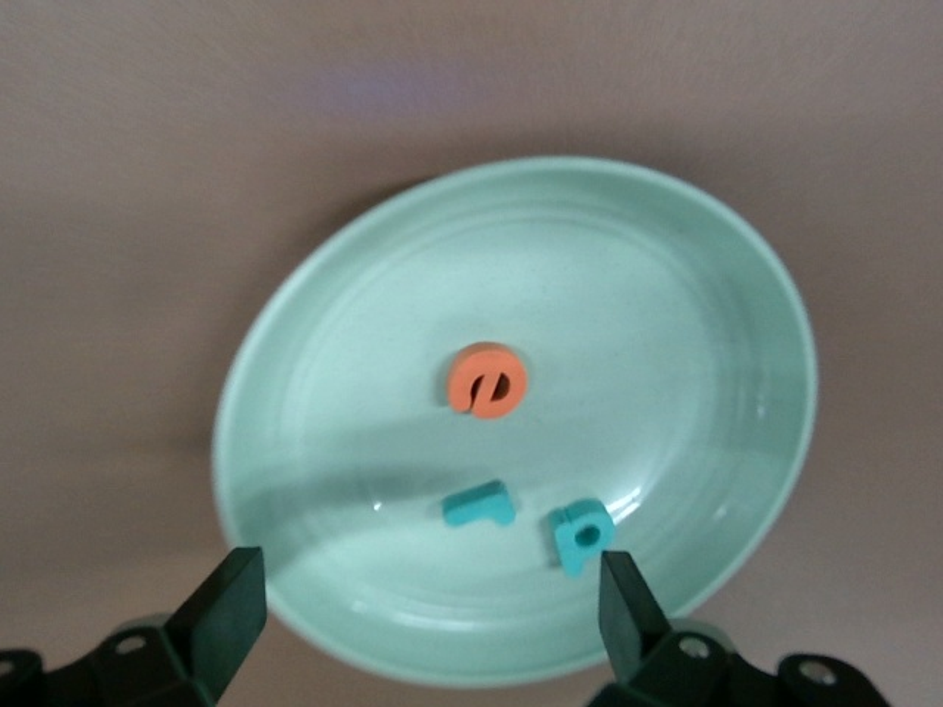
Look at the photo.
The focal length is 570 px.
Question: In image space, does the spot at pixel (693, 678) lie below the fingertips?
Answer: yep

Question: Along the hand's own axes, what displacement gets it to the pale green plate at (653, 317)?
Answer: right: 7.3 centimetres, up: 6.9 centimetres and forward: 4.0 centimetres

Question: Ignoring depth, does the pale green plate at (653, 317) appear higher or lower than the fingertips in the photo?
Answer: higher

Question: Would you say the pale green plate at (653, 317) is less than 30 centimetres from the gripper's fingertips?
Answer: yep

